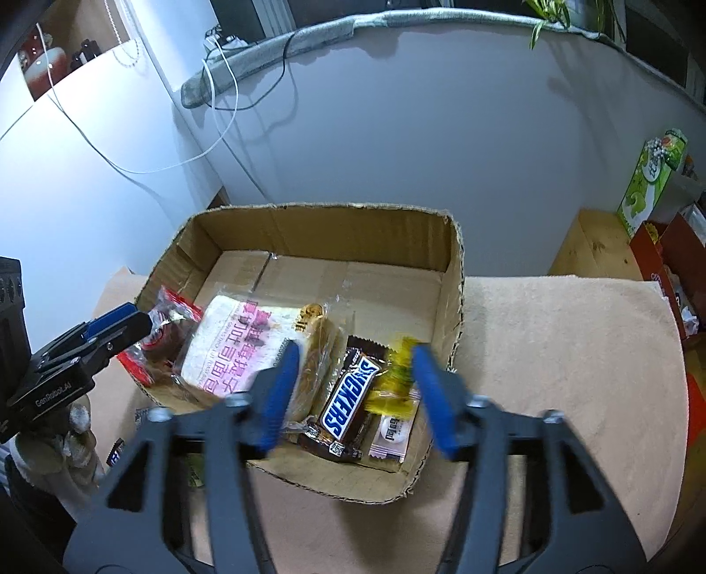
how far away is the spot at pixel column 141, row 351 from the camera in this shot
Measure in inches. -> 6.4 inches
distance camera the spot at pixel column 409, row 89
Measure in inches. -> 16.0 inches
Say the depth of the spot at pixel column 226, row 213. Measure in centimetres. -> 23.4 centimetres
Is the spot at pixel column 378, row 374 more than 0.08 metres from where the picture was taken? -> yes
